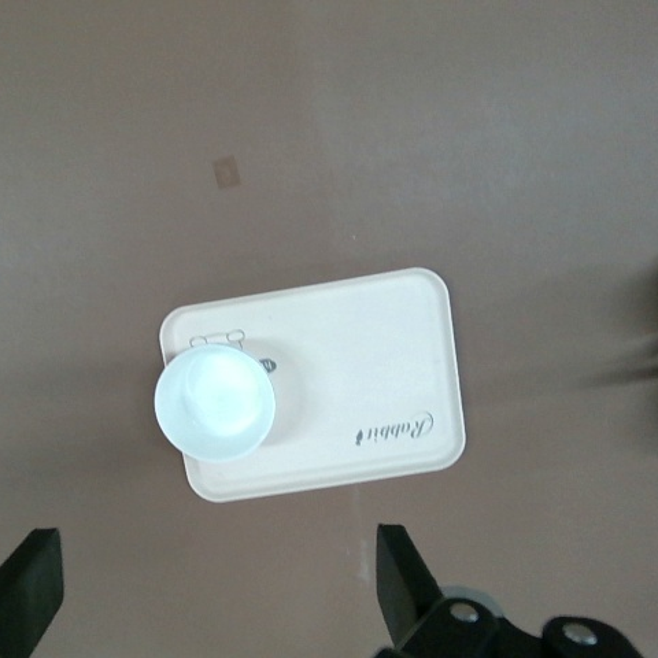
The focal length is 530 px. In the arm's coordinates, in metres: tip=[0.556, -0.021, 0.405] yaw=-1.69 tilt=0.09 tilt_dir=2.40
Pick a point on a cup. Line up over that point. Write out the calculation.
Cup: at (215, 396)
Spot straight below the gripper: (266, 330)
Gap right in the picture ≈ -0.054 m
Gap up in the picture ≈ -0.067 m
Picture right, in the arm's axes = (cos(yaw), sin(yaw)) = (cos(-1.69), sin(-1.69)) = (-0.119, -0.993)
Picture up, in the arm's axes = (-sin(yaw), cos(yaw)) = (0.993, -0.119)
Move = gap right × picture right + gap up × picture up = -0.054 × (-0.119, -0.993) + (-0.067) × (0.993, -0.119) = (-0.060, 0.062) m
New position = tip + move = (0.556, -0.021) + (-0.060, 0.062) = (0.496, 0.041) m
Length of the move = √((-0.060)² + 0.062²) = 0.086 m
Already lined up (within 0.02 m)? 0.086 ≥ 0.02, so no
